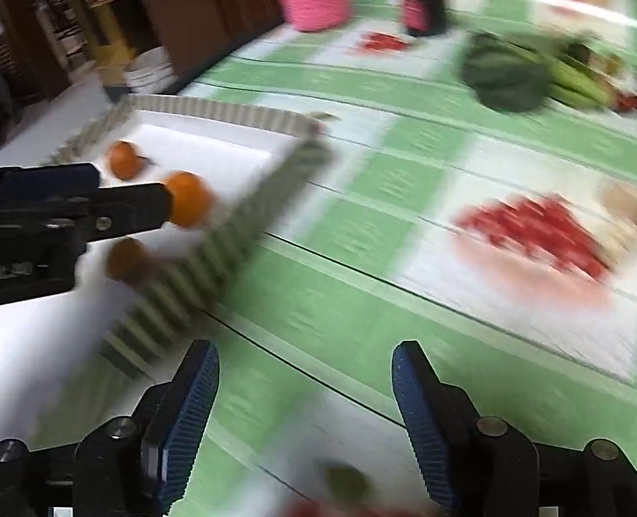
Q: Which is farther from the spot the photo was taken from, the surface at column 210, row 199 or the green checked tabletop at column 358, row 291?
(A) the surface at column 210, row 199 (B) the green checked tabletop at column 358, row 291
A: (A)
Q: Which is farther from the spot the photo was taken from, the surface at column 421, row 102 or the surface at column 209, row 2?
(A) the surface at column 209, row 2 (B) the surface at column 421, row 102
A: (A)
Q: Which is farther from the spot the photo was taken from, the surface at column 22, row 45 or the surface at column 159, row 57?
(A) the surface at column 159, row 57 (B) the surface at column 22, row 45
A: (B)
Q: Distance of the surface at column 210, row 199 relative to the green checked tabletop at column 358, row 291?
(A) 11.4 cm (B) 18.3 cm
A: (A)
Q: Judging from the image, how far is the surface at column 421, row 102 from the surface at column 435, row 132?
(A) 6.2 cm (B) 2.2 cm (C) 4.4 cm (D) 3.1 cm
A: (C)
